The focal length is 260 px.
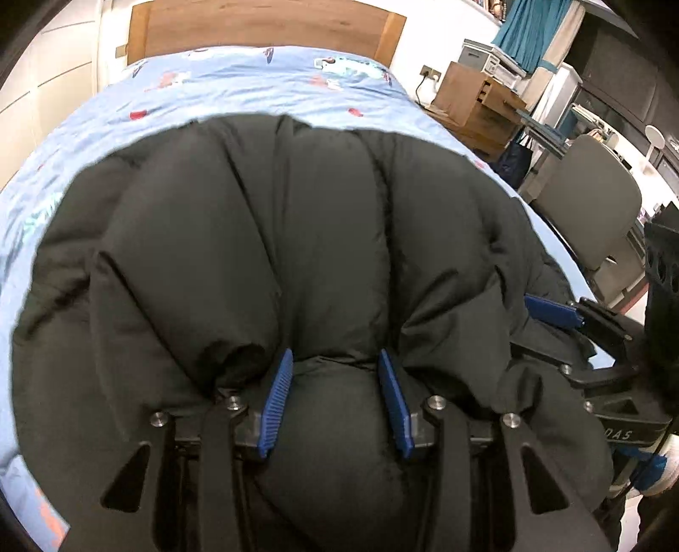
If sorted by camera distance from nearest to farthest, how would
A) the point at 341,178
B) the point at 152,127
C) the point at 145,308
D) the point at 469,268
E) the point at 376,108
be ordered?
1. the point at 145,308
2. the point at 469,268
3. the point at 341,178
4. the point at 152,127
5. the point at 376,108

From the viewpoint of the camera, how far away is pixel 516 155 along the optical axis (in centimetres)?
122.5

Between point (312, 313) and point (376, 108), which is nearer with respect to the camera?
point (312, 313)

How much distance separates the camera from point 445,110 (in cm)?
139.0

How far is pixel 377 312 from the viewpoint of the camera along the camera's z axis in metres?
0.112

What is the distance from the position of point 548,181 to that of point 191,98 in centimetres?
128.4

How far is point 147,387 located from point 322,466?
0.066 m

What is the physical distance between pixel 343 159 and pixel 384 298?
0.243ft

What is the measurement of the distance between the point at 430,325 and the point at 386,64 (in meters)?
1.771

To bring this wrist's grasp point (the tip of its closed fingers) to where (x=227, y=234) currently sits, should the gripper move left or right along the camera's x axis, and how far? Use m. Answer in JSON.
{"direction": "left", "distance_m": 0.041}

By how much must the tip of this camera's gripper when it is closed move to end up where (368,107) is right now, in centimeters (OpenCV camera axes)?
(9.9, -56.9, 50.9)

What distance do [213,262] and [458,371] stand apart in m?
0.095

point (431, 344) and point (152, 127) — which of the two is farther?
point (152, 127)

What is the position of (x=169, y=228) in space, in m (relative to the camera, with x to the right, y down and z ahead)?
(-0.060, -0.021, 0.079)

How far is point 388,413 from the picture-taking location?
86 millimetres

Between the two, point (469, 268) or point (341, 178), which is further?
point (341, 178)

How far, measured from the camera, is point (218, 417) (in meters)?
0.066

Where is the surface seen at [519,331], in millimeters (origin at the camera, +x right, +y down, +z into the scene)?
(93, 23, 107)

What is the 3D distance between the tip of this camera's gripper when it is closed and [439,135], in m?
0.797

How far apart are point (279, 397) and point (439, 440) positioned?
0.180 ft

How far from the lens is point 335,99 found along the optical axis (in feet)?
1.986

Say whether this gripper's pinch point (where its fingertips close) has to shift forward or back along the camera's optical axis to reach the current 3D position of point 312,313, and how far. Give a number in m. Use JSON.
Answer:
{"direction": "back", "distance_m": 0.022}

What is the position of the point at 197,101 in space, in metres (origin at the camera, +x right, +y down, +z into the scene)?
(-0.335, -0.452, 0.450)

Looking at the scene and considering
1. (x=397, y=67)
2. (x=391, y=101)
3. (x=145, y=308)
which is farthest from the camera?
(x=397, y=67)

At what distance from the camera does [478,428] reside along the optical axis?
0.066m

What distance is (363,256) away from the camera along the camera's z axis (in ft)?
0.378

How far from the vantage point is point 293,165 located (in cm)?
11.8
